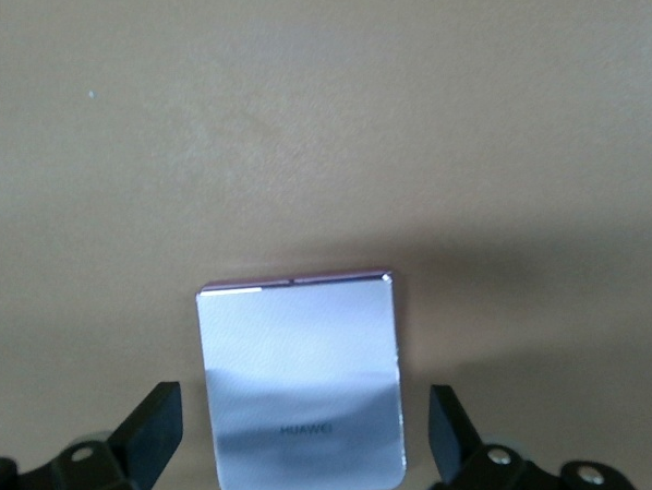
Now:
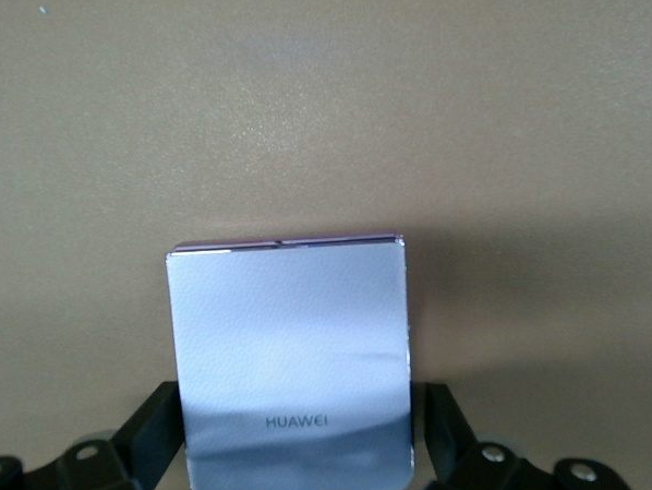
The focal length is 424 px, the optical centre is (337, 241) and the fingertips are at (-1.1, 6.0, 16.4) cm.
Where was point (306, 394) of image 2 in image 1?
[313, 406]
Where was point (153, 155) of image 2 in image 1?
[181, 209]
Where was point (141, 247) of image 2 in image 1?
[173, 285]
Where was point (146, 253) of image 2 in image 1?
[178, 290]
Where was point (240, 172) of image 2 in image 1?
[254, 221]
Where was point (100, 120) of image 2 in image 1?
[138, 181]
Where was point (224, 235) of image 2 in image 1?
[242, 273]
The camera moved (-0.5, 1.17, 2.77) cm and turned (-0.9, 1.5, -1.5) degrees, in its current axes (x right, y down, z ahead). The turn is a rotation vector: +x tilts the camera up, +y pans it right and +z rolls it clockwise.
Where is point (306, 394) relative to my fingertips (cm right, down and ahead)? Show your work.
Same point in image 1: (313, 406)
Lens distortion: small
Without the rotation = (313, 406) rotated by (0.9, -1.5, 1.5) degrees = (298, 398)
Disparity in x = 298 - 306 = -8 px, too small to triangulate
Estimated depth ≈ 13.0 cm
Right of the camera = (x - centre x) × depth / focal length = (306 - 337) × 13.0 / 424 = -1.0 cm
Down from the camera = (y - centre y) × depth / focal length = (394 - 241) × 13.0 / 424 = 4.7 cm
Offset = (right, down, depth) - fingertips = (-1.0, 4.7, 13.0) - (-1.1, 6.0, 16.4) = (0.1, -1.3, -3.4) cm
Would closing now pinch that exact spot? maybe
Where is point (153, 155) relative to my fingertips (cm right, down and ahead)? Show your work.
Same point in image 1: (181, 209)
Lens distortion: small
Without the rotation = (181, 209) rotated by (0.9, -1.5, 1.5) degrees = (169, 198)
Disparity in y = 198 - 155 = 43 px
Pixels from centre = 198 - 241 = -43 px
Depth = (focal length × move down - pixels from centre × move ahead) / disparity = (424 × 1.17 - (-43) × 2.77) / 43 = (496.08 - (-119.11)) / 43 = 615.19 / 43 = 14.3 cm
Right of the camera = (x - centre x) × depth / focal length = (153 - 337) × 14.3 / 424 = -6.2 cm
Down from the camera = (y - centre y) × depth / focal length = (155 - 241) × 14.3 / 424 = -2.9 cm
Offset = (right, down, depth) - fingertips = (-6.2, -2.9, 14.3) - (-1.1, 6.0, 16.4) = (-5.1, -8.9, -2.1) cm
Would closing now pinch that exact spot? no
